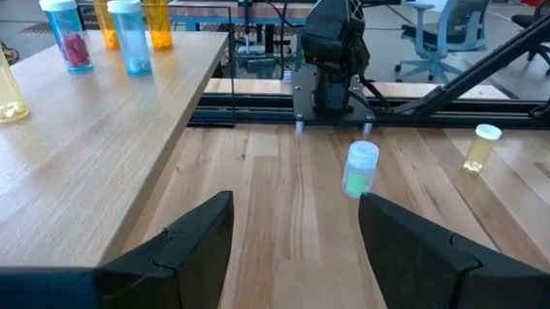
**Question:** Which one is more distant from the lens: the spot at (x=548, y=111) or the green-filled bottle at (x=359, y=168)? Answer in JSON.
**Answer:** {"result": "spot at (x=548, y=111)"}

**Question:** Which one is more distant from the lens: the spot at (x=401, y=150) or the spot at (x=295, y=14)? Answer in JSON.
**Answer:** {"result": "spot at (x=295, y=14)"}

**Question:** Which one is more distant from the lens: the spot at (x=233, y=159) or the spot at (x=8, y=98)? Answer in JSON.
**Answer:** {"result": "spot at (x=233, y=159)"}

**Question:** Which one is more distant from the lens: the spot at (x=324, y=200) or the spot at (x=471, y=18)? Answer in JSON.
**Answer:** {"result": "spot at (x=471, y=18)"}

**Question:** The green-filled bottle at (x=359, y=168) from the spot at (x=324, y=200), distance? Give it in millimeters. Answer in JSON.
**Answer:** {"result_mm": 55}

